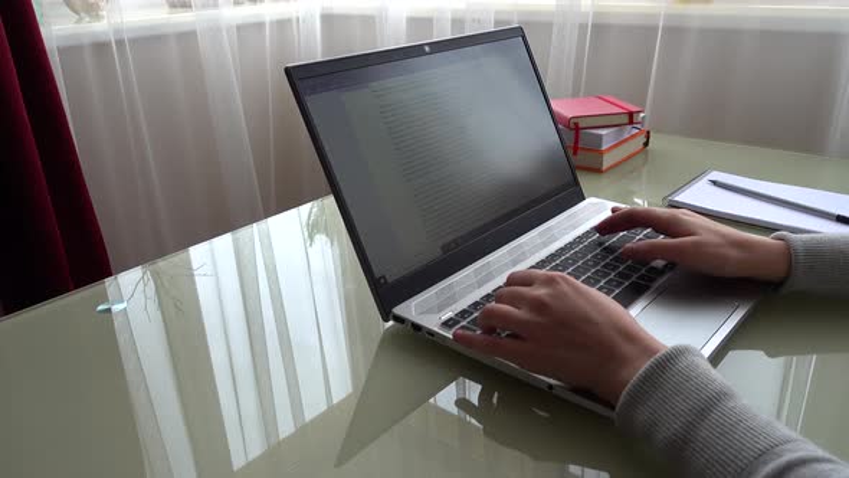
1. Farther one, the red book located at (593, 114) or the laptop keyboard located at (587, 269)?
red book
